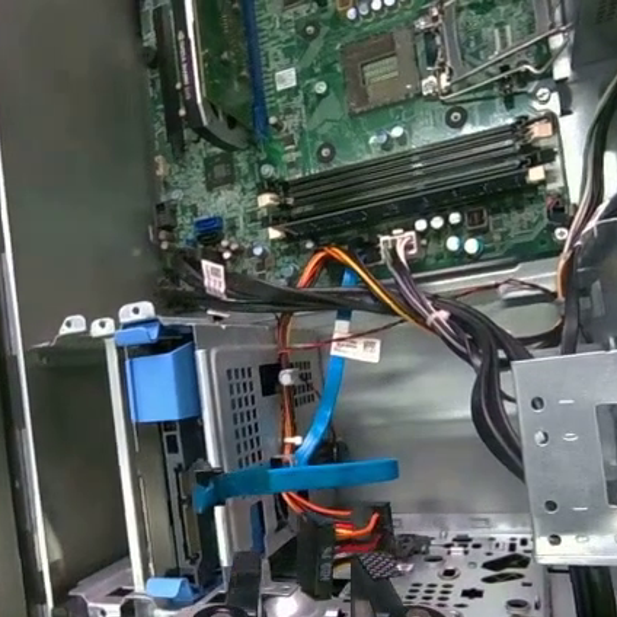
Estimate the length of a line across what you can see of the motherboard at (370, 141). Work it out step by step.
Actual span ~ 25.0 cm
Opposite edges: (154, 141), (558, 141)
Span in pixels = 558 - 154 = 404 px
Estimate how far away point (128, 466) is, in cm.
24.0
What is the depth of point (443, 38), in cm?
30.9
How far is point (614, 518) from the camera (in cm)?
16.2
